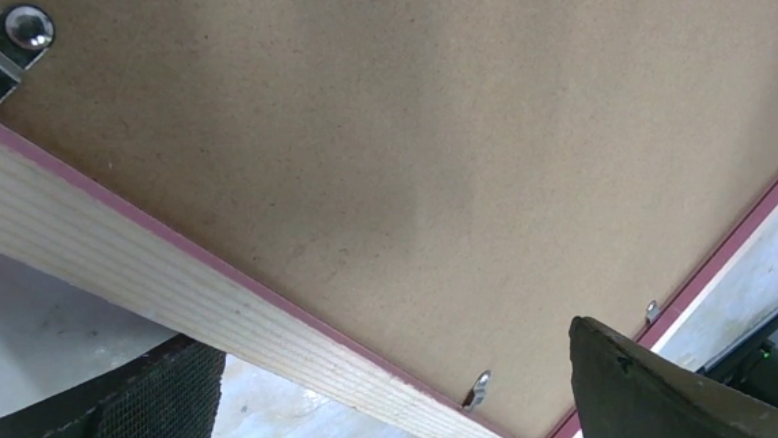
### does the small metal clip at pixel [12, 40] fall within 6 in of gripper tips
yes

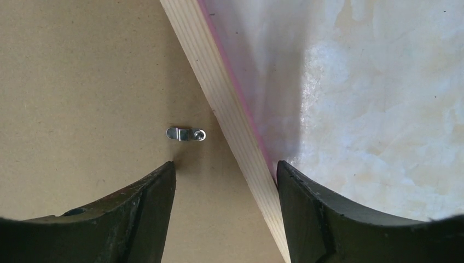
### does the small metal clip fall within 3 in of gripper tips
yes

